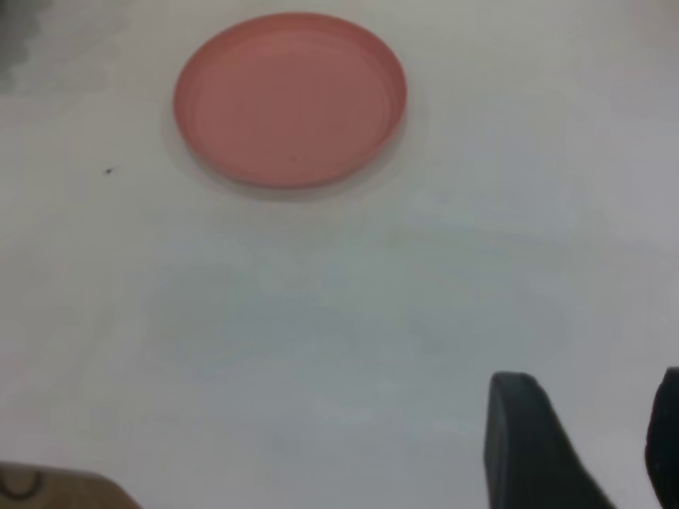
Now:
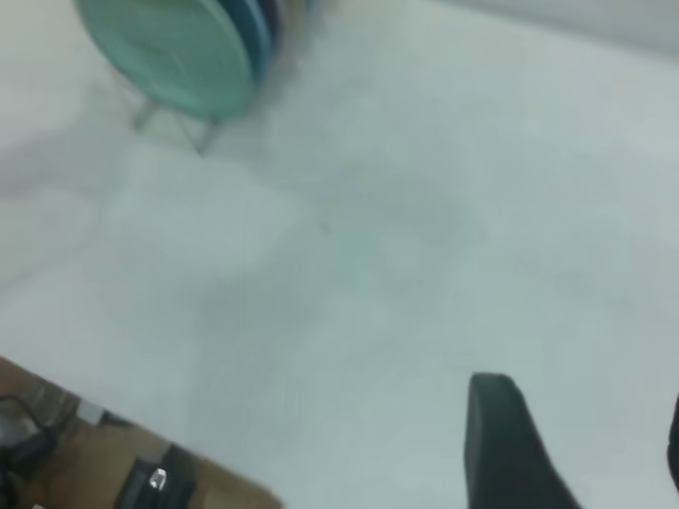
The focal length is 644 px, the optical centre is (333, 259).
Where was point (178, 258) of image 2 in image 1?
out of view
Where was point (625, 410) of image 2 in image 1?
[471, 261]
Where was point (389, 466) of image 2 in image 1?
[242, 387]
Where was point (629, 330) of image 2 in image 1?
[455, 188]
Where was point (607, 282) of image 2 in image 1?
[423, 151]
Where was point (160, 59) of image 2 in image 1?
out of view
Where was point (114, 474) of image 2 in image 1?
out of view
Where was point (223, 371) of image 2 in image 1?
[17, 346]
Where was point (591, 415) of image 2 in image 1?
[440, 274]
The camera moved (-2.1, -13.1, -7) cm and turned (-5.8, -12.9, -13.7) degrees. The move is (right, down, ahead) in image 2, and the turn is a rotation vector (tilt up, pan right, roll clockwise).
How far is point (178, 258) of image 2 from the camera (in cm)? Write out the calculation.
Same point in image 1: out of view, so can't triangulate
Depth ≈ 63.9 cm
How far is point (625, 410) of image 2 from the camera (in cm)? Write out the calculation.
Same point in image 1: (471, 261)
Lens distortion: small
With the camera's turn undone = (471, 261) rotated by (5.8, 12.9, 13.7) degrees = (636, 247)
Shift in y = 247 − 410 = -163 px
Pixels from centre = 247 − 259 = -12 px
Depth = (focal length × move down − pixels from centre × move ahead) / shift = (644 × (-13.1) − (-12) × (-7)) / (-163) = (-8436.4 − 84) / (-163) = -8520.4 / (-163) = 52.3 cm
